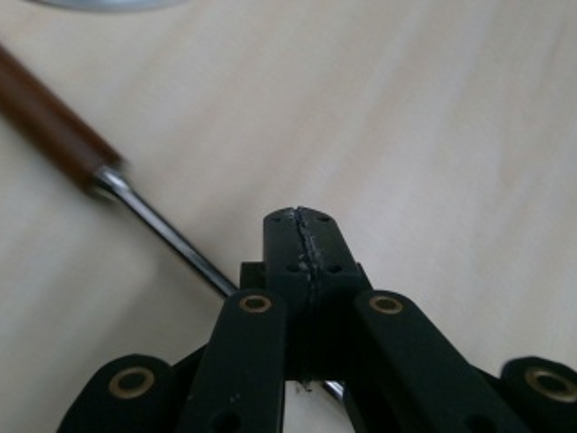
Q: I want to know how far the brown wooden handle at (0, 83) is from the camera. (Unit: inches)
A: around 5.0 inches
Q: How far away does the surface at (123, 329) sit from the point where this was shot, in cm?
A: around 12.2 centimeters
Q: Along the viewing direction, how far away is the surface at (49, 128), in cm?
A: around 12.8 centimeters
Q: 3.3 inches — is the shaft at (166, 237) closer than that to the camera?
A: nope
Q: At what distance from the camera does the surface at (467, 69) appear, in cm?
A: around 19.5 centimeters
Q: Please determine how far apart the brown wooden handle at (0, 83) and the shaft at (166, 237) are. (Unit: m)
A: around 0.079 meters
